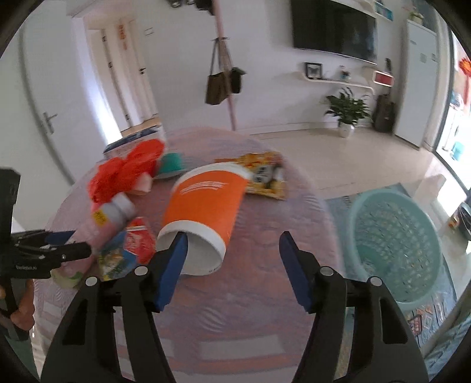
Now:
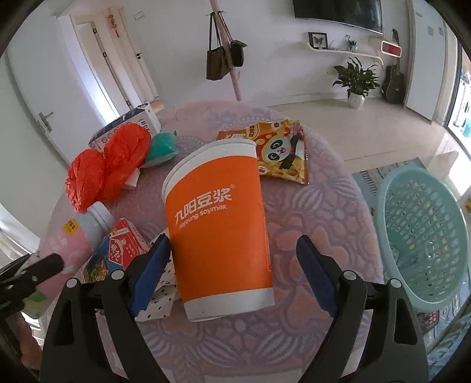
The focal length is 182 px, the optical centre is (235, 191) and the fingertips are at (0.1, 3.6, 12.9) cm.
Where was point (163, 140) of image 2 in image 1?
[173, 159]
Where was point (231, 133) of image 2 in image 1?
[226, 160]
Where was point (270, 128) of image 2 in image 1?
[256, 158]
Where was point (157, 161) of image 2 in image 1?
[167, 175]
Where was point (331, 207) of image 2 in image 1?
[301, 215]
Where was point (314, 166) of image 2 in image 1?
[290, 186]
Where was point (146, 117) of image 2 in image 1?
[158, 137]
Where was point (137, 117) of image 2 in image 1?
[151, 137]
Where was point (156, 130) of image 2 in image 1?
[165, 149]
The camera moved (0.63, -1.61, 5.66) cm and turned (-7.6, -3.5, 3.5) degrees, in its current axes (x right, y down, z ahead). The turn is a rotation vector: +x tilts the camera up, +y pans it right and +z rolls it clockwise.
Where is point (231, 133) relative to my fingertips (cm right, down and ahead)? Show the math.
Match in image 1: (226, 160)
Lens distortion: small
Corrected for the turn = (226, 160) rotated by (7.6, 3.5, -3.5) degrees = (234, 135)
Parallax in x = 234 - 231 = 3 px, too small to triangulate
Depth: about 21.7 cm
Right of the camera: about -0.5 cm
Down from the camera: about -7.2 cm
Offset = (right, down, depth) - fingertips = (-0.5, -7.2, 21.7) - (0.1, 3.6, 12.9) = (-0.6, -10.8, 8.8) cm
Is that point where the fingertips would close? no
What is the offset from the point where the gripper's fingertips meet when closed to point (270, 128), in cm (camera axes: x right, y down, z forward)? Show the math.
Match in image 1: (256, 158)
Lens distortion: small
Corrected for the turn = (256, 158) rotated by (7.6, 3.5, -3.5) degrees = (265, 130)
Parallax in x = 265 - 270 = -5 px, too small to triangulate
Depth: about 20.0 cm
Right of the camera: about 4.2 cm
Down from the camera: about -7.3 cm
Offset = (right, down, depth) - fingertips = (4.2, -7.3, 20.0) - (0.1, 3.6, 12.9) = (4.1, -10.9, 7.1) cm
Is that point where the fingertips would close? no
